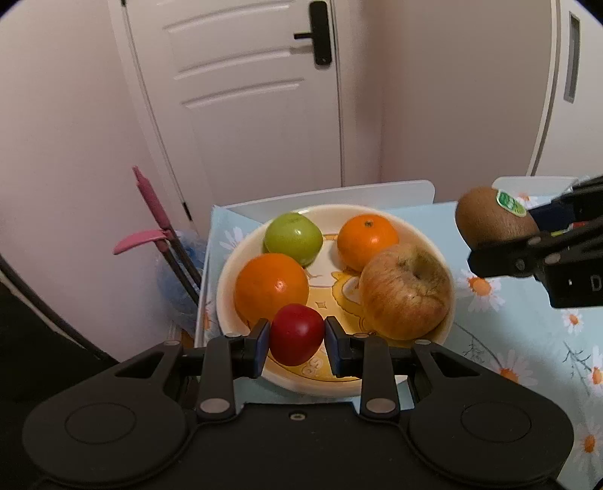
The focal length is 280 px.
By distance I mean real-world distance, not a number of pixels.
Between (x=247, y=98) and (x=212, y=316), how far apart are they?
1.021 meters

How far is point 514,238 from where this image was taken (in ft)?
0.356

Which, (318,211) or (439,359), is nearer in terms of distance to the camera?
(439,359)

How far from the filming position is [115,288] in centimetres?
72.7

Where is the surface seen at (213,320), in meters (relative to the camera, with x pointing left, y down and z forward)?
(0.066, 0.046, 0.210)

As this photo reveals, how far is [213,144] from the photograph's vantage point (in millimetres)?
1080

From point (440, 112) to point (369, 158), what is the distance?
579 millimetres

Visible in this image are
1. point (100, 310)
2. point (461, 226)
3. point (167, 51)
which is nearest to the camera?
point (461, 226)

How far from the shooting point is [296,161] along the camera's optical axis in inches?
47.02

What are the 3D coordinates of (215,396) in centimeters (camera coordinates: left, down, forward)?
(2.1, 3.5, 6.4)

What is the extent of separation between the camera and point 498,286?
24.0cm

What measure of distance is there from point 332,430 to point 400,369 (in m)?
0.051

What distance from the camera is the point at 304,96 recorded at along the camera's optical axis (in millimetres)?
979

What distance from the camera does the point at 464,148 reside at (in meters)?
0.594

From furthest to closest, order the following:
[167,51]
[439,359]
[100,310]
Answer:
[167,51], [100,310], [439,359]

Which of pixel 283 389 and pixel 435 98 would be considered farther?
pixel 435 98

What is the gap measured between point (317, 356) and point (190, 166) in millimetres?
1154

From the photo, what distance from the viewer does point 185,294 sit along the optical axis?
86.2cm

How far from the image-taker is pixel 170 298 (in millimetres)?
912

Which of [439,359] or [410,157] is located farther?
[410,157]

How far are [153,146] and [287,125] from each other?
0.584m

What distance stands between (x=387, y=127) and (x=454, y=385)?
1211 mm

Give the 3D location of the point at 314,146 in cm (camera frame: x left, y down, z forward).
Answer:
(-7.1, -49.5, 114.6)
